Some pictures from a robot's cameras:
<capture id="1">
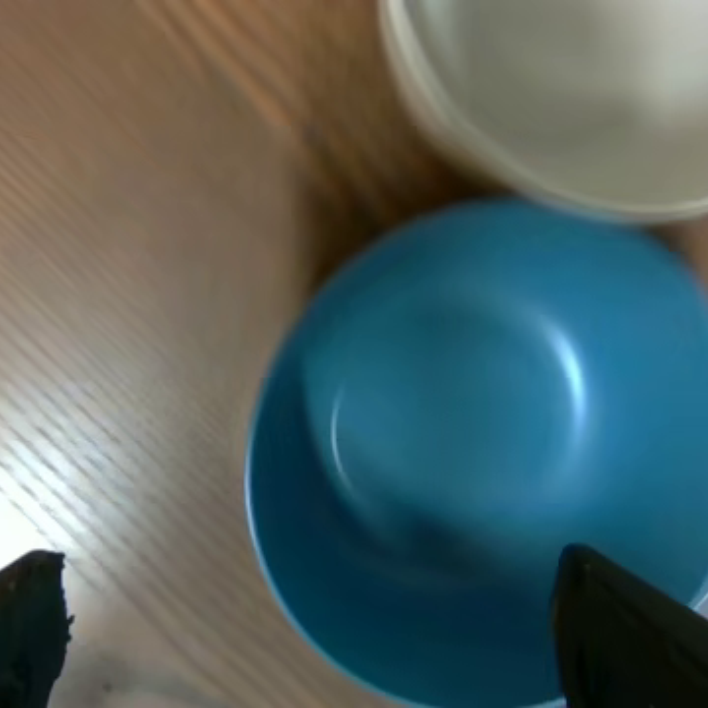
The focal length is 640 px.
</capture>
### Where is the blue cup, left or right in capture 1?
right

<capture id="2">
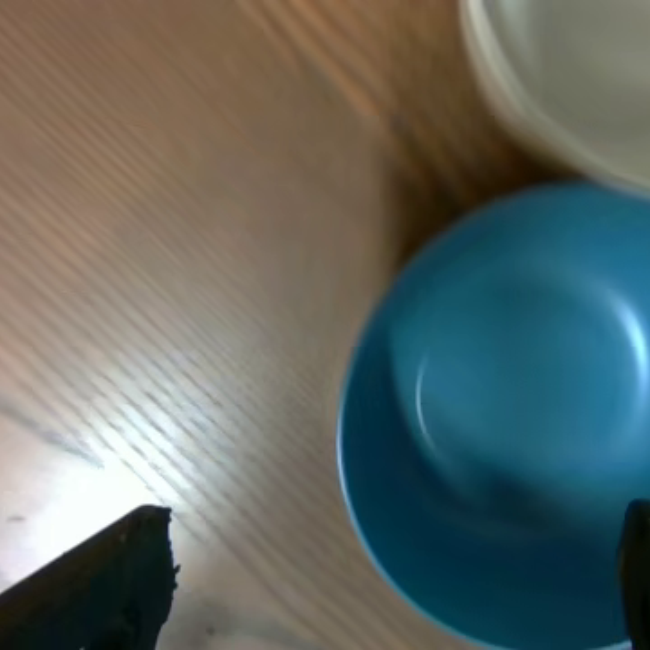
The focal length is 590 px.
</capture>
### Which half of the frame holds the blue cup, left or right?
right

